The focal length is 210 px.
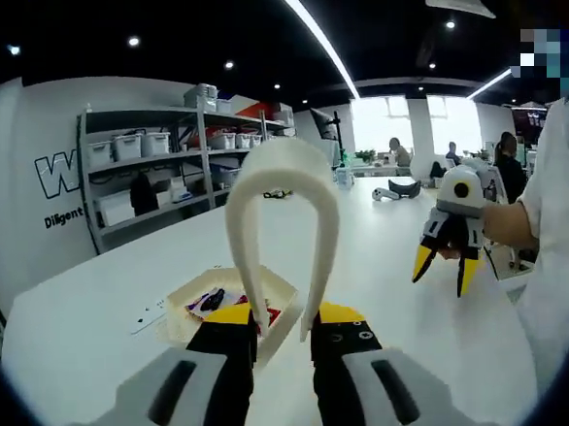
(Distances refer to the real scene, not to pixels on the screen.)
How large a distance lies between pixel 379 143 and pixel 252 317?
5828mm

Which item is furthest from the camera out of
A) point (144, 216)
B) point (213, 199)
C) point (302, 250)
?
point (213, 199)

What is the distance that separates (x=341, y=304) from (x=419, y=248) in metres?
0.143

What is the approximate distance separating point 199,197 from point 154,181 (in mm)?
700

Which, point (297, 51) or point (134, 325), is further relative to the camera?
point (297, 51)

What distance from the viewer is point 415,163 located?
4586mm

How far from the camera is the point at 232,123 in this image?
10.397 feet

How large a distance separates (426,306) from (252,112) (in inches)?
176.73

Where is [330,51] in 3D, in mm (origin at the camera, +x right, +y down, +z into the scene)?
(672, -2332, 2238)

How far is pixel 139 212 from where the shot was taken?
1807mm

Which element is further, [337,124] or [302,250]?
[337,124]

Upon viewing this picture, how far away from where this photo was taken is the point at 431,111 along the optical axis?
399.4 cm

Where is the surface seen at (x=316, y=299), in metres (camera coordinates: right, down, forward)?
(0.013, 0.034, 0.076)

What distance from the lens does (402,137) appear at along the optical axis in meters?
4.587

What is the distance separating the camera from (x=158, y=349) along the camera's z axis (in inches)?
7.82

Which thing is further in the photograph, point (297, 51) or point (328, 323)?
point (297, 51)

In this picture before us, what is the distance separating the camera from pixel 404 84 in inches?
157.65

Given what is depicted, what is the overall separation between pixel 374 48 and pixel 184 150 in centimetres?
360.9

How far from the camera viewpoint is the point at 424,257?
195 millimetres

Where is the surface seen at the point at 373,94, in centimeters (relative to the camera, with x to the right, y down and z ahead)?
(245.2, -326.0, 458.6)

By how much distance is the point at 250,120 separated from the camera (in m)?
3.201

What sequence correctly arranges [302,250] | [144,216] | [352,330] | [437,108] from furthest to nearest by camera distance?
[437,108] > [144,216] > [302,250] > [352,330]

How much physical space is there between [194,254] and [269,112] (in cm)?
461.8
